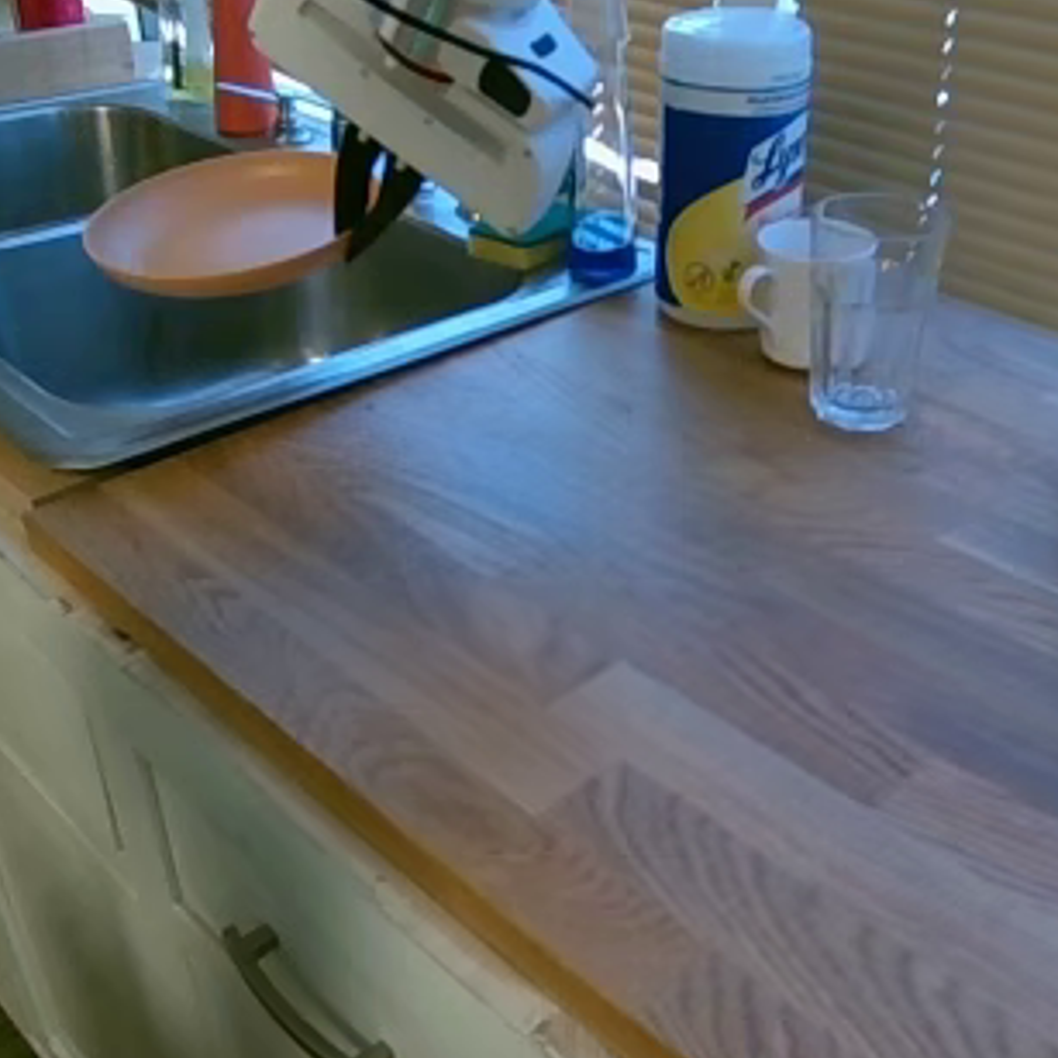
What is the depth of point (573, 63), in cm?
73.4
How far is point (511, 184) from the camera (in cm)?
75.9
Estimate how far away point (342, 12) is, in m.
0.743
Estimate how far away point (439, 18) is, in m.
0.691
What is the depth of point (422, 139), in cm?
76.8
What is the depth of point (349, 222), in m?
0.835
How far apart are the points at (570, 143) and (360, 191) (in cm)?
14.5
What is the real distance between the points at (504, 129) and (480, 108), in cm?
1.7
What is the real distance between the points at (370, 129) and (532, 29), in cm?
12.0
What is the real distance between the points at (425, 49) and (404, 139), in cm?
7.5
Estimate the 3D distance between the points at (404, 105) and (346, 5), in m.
0.060
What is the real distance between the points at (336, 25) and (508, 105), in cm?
12.0
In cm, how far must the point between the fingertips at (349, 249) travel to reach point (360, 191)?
5.4
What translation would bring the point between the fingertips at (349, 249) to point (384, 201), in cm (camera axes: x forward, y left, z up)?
-4.8, -3.1, 1.9
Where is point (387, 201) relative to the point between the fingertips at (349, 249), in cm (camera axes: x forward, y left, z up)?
-5.0, -3.3, 1.9
